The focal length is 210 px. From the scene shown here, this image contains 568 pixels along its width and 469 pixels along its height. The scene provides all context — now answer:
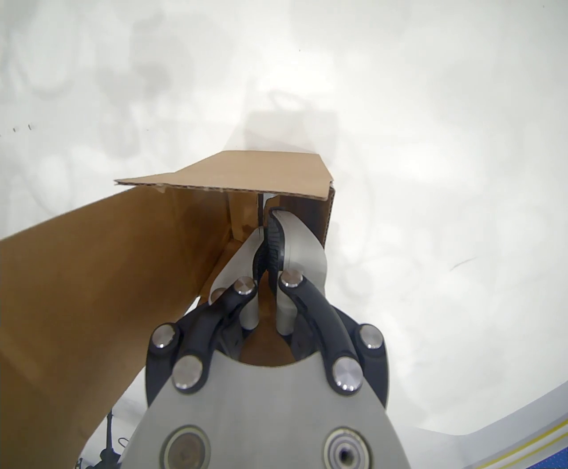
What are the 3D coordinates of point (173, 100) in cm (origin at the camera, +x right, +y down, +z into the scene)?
(-7.6, -9.9, 16.0)

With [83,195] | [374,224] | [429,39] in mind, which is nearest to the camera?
[429,39]

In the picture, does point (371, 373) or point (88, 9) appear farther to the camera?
point (88, 9)

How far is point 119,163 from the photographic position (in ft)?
0.623

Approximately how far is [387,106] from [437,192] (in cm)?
8.1

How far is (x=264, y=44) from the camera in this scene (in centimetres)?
13.7

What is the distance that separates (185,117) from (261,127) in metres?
0.061

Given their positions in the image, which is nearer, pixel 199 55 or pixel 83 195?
pixel 199 55

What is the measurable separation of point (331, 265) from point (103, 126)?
0.790 ft

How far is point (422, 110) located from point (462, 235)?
0.379 ft

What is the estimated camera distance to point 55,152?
19.3cm

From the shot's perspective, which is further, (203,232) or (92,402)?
(203,232)

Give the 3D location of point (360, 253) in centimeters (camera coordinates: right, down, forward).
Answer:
(8.4, 2.4, 20.0)

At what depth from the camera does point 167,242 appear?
11.0cm

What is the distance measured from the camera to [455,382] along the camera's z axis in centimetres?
27.2

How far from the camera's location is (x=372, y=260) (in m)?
0.202

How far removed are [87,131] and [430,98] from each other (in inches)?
10.85

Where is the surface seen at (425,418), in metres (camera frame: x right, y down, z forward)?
(0.265, 0.325, 0.327)

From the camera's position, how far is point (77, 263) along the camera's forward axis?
6.9cm

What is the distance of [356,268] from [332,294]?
0.138ft

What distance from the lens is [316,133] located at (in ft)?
0.519

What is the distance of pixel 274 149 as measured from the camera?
0.550ft

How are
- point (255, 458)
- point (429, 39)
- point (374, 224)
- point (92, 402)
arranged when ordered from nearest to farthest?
point (255, 458), point (92, 402), point (429, 39), point (374, 224)
